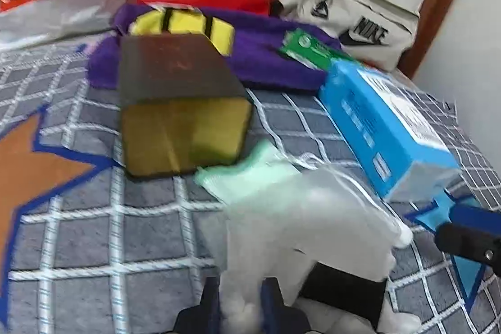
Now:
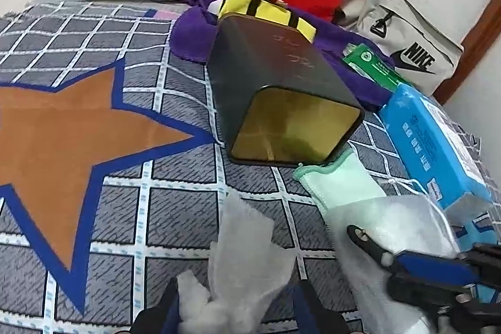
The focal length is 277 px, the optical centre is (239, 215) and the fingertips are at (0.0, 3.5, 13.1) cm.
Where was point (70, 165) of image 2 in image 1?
out of view
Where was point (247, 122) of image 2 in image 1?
[130, 142]
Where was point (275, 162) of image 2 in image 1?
[180, 172]
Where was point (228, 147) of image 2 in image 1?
[125, 169]
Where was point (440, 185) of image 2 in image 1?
[386, 159]
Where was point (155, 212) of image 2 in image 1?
[59, 240]
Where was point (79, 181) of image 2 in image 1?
[4, 223]
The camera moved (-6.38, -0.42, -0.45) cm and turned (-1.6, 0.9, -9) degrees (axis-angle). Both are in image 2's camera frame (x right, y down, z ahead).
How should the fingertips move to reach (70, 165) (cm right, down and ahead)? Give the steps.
In image 1: out of view, so can't triangulate
Depth by eye: about 13.4 cm
Right of the camera: about -9.6 cm
Down from the camera: about -2.9 cm
From the fingertips = (right, down, depth) - fingertips = (-9.6, -2.9, 13.4) - (0.0, 3.5, 13.1) = (-9.6, -6.4, 0.3) cm
Would closing now pinch that exact spot? no
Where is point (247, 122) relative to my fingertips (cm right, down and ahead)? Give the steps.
In image 1: (130, 142)
Lens distortion: too large to triangulate
Depth by eye: about 14.9 cm
Right of the camera: about 0.4 cm
Down from the camera: about -5.2 cm
From the fingertips = (right, down, depth) - fingertips = (0.4, -5.2, 14.9) - (0.0, 3.5, 13.1) = (0.4, -8.7, 1.8) cm
Would closing now pinch that exact spot? no
